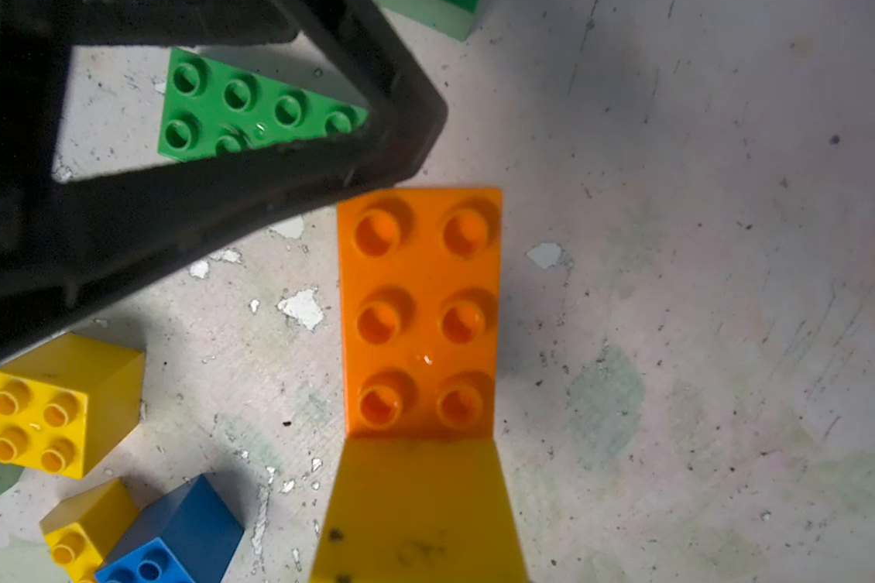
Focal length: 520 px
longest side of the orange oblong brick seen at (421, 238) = 4.7cm
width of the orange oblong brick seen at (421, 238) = 3.1cm
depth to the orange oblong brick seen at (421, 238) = 10.2cm
